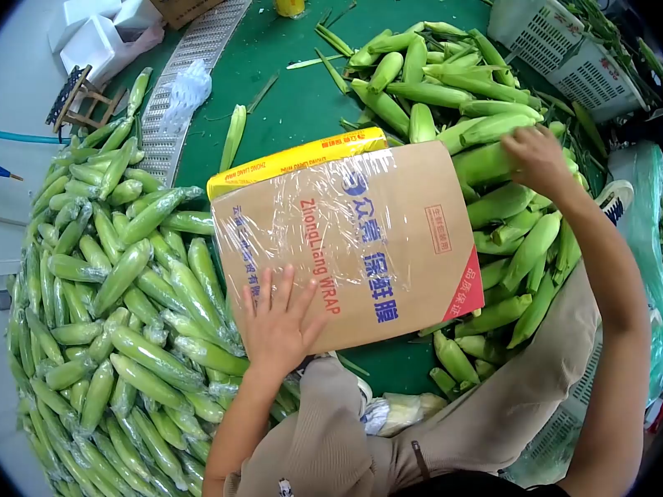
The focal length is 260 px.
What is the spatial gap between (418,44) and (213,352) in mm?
935

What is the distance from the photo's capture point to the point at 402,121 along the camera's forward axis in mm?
543

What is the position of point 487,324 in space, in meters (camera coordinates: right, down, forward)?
(0.356, 0.171, 0.482)

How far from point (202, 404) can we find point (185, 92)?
2.692 feet

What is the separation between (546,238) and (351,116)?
0.56 m

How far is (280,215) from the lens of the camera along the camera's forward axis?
1.315 ft

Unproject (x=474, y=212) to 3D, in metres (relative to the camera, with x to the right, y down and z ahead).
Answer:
(0.288, -0.072, 0.452)

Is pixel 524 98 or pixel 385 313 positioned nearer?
pixel 385 313

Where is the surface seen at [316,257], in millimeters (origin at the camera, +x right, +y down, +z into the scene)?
(-23, 14, 400)

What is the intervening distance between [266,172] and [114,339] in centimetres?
51.6

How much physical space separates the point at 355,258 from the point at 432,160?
210 mm

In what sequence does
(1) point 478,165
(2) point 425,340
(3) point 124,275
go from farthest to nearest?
(2) point 425,340, (3) point 124,275, (1) point 478,165

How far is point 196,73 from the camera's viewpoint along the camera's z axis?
557mm

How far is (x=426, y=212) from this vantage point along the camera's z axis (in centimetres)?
38.7

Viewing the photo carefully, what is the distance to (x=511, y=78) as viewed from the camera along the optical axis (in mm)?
469

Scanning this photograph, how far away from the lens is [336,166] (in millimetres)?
395

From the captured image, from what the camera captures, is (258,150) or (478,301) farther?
(258,150)

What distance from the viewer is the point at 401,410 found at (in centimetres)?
48.4

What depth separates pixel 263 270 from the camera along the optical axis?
0.40 metres

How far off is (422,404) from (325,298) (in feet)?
1.29

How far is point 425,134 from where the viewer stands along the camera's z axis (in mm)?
476

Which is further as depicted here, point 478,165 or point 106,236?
point 106,236

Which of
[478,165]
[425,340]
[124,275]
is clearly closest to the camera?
[478,165]
